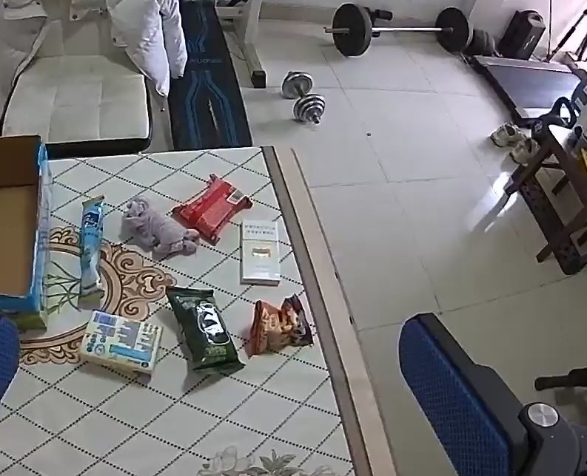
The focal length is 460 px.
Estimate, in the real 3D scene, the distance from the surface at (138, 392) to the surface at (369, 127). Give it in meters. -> 1.715 meters
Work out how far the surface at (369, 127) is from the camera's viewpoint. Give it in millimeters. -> 2002 millimeters
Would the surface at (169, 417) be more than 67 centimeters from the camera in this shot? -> no
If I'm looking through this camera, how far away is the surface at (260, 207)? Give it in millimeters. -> 727 millimeters
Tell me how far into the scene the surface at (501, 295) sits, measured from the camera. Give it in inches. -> 66.6 inches
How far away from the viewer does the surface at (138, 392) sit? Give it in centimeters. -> 52.9 centimeters
